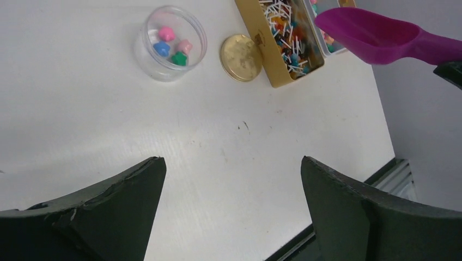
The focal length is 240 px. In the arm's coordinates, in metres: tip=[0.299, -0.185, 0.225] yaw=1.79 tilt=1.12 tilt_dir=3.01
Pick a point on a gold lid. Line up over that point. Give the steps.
Gold lid: at (239, 54)
Spot straight below the gripper: (144, 163)
Offset right in the image ≈ 0.146 m
Offset up in the image ≈ 0.187 m
Image right, in the arm's axes = (cos(yaw), sin(yaw)) = (cos(1.79), sin(1.79)) = (-0.217, 0.976)
Image up, in the arm's axes = (-sin(yaw), cos(yaw)) = (-0.976, -0.217)
Move = offset right * image right + offset up * image up = 0.146 * (-0.217, 0.976) + 0.187 * (-0.976, -0.217) = (-0.214, 0.102) m
Goal = tip + move = (0.299, -0.185) + (-0.214, 0.102) = (0.085, -0.083) m
Length of the move = sqrt((-0.214)^2 + 0.102^2) = 0.237 m
Lined up already (within 0.02 m)? 0.237 >= 0.02, so no
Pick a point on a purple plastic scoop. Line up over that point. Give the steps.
Purple plastic scoop: at (384, 39)
Spot straight below the gripper: (144, 163)
Offset right in the image ≈ 0.208 m
Offset up in the image ≈ 0.144 m
Image right, in the arm's axes = (cos(yaw), sin(yaw)) = (cos(1.79), sin(1.79)) = (-0.217, 0.976)
Image up, in the arm's axes = (-sin(yaw), cos(yaw)) = (-0.976, -0.217)
Move = offset right * image right + offset up * image up = 0.208 * (-0.217, 0.976) + 0.144 * (-0.976, -0.217) = (-0.186, 0.172) m
Goal = tip + move = (0.299, -0.185) + (-0.186, 0.172) = (0.113, -0.013) m
Length of the move = sqrt((-0.186)^2 + 0.172^2) = 0.253 m
Lined up already (within 0.02 m)? 0.253 >= 0.02, so no
